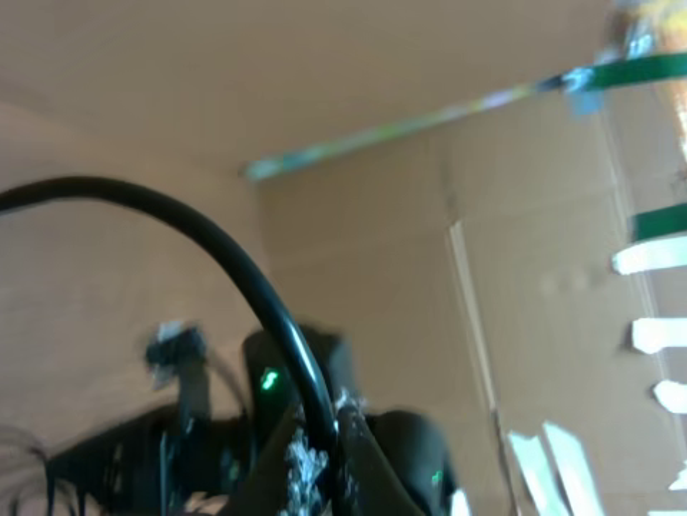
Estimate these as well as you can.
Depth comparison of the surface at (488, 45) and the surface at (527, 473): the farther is the surface at (527, 473).
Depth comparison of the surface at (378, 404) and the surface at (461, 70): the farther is the surface at (378, 404).
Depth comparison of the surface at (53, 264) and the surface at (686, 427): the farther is the surface at (686, 427).
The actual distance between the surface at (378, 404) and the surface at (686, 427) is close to 560 mm.
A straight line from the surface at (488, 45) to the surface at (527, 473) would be 781 mm long.
